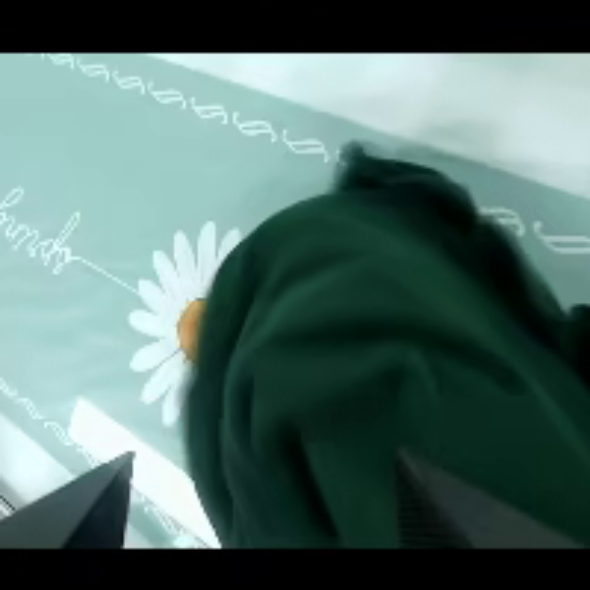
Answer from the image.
[request] At what distance from the camera does point <25, 411> appear (m)?
[reply] about 0.489 metres
[request] Can you see whether point <411, 508> or point <355, 154> is farther from the camera?
[reply] point <355, 154>
[request] How far from the camera would you say point <42, 92> is (m)?
[reply] about 0.485 metres
[request] Where along the depth axis is point <567, 210>, counting from the camera (m)?
[reply] about 0.293 metres
[request] Please compute the straight-line distance between point <25, 411> and point <92, 420>. Answer in m.
[reply] about 0.075 metres
